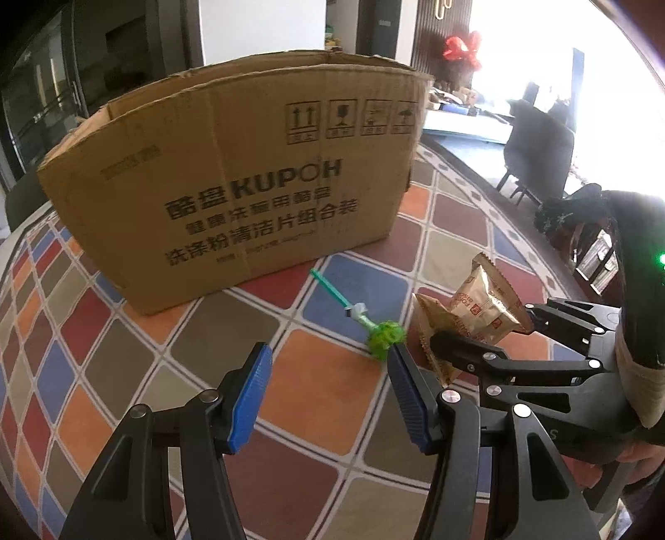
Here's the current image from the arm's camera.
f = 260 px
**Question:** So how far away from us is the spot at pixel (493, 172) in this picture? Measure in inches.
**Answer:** Depth: 74in.

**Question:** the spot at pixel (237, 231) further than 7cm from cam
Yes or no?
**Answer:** yes

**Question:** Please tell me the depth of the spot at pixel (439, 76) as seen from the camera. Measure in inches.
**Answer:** About 68in.

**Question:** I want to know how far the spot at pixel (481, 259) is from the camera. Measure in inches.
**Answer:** 6in from the camera.

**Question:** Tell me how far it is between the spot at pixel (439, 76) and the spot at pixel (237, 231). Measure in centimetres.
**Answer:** I get 277cm.

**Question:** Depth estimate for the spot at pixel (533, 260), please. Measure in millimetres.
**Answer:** Somewhere near 227mm.

